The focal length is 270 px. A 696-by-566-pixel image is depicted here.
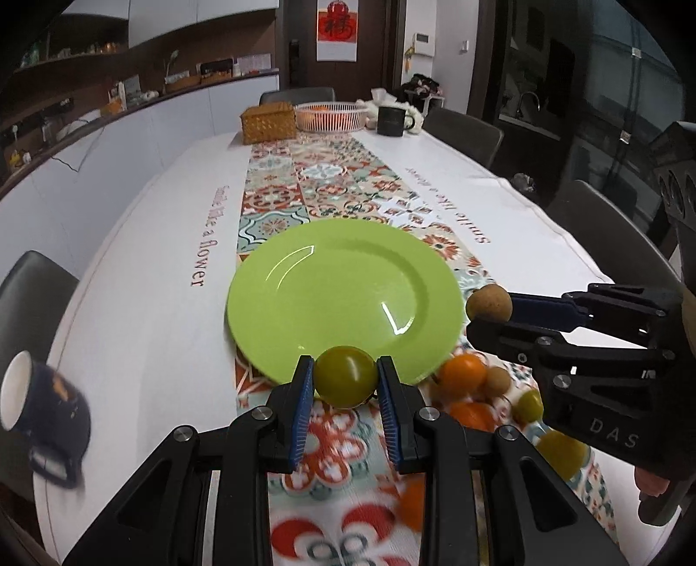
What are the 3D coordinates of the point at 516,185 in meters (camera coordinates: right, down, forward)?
(1.427, -0.924, 1.759)

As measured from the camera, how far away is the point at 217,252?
0.306 meters

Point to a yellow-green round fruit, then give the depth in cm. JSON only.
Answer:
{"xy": [345, 375], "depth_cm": 10.5}

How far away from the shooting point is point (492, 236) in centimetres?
35.3

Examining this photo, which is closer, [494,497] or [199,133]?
[494,497]

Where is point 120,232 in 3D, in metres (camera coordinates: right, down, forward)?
(-0.415, -0.117, 0.355)

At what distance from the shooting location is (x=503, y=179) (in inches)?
20.67

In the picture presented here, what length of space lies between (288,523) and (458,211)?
452 mm

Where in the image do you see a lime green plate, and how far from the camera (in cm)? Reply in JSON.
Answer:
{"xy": [344, 296], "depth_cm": 25.5}

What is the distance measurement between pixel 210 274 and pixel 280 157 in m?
0.401

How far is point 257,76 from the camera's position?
1220mm

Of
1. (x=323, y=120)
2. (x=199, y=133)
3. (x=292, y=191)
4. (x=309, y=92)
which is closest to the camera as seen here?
(x=292, y=191)

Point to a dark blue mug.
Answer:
[44, 409]

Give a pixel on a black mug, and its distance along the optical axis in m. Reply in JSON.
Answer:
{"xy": [392, 119], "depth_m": 0.672}

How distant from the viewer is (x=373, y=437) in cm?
17.1

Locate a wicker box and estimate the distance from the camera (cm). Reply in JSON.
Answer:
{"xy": [267, 121], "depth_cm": 61.5}

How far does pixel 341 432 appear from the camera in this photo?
173 millimetres

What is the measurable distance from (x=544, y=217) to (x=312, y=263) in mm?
481

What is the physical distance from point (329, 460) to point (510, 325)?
142 mm

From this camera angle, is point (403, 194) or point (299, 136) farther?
point (299, 136)

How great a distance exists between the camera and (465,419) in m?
0.147

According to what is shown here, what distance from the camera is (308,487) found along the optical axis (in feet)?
0.474
